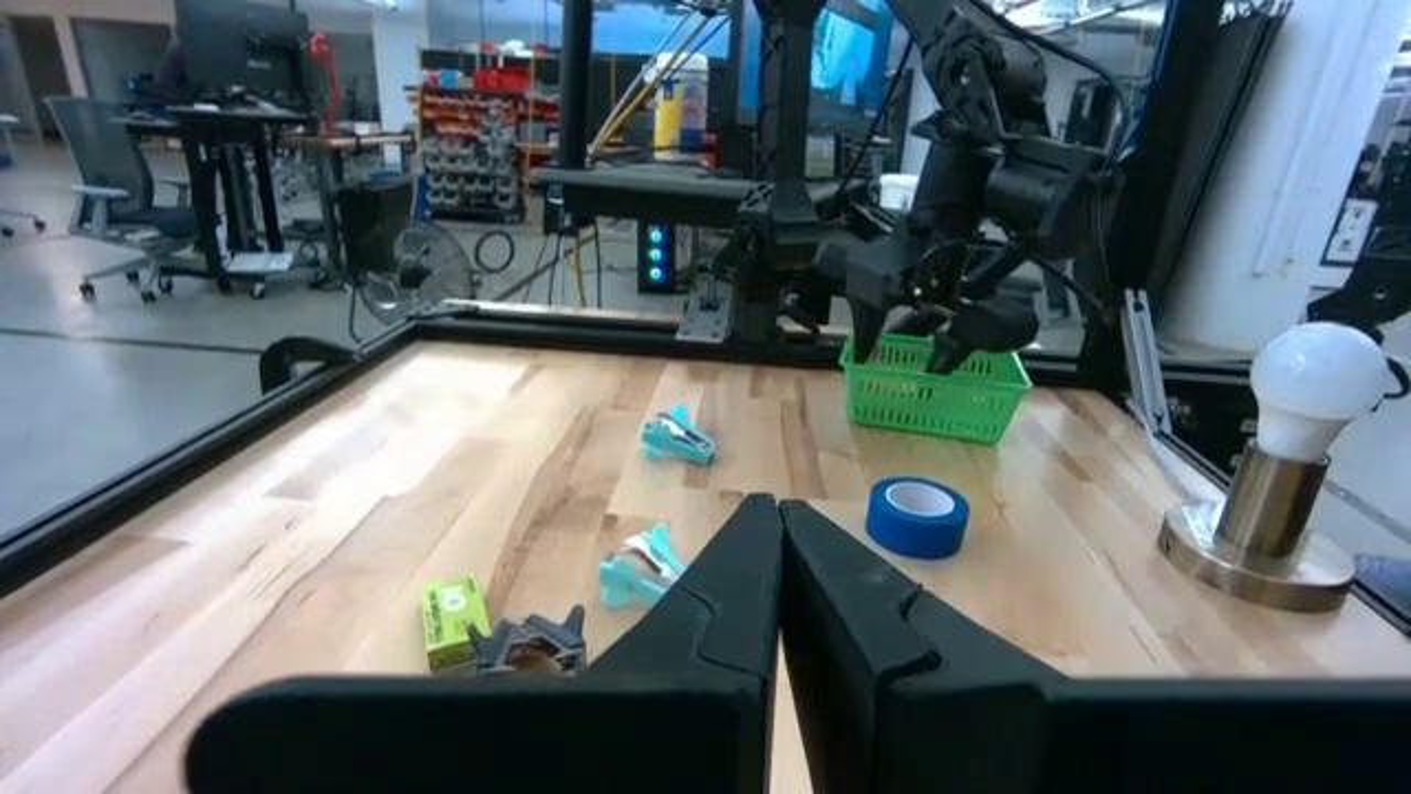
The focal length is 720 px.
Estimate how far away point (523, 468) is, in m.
0.50
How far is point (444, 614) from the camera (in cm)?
34.0
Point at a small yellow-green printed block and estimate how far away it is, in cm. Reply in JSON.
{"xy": [453, 603], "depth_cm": 35.0}
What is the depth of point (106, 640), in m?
0.32
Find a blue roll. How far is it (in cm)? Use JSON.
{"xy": [918, 510], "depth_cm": 44.5}
